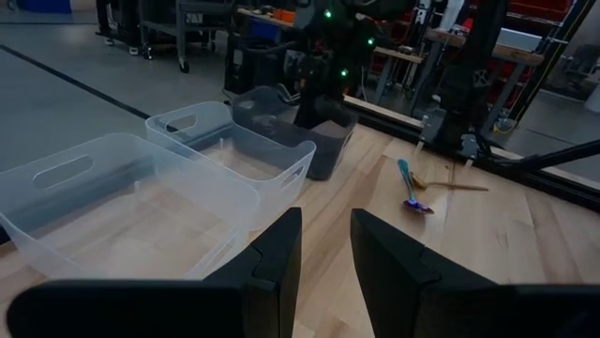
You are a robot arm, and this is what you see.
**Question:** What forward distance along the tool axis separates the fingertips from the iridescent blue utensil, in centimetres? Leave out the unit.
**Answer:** 32.3

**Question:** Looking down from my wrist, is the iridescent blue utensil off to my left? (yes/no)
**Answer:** no

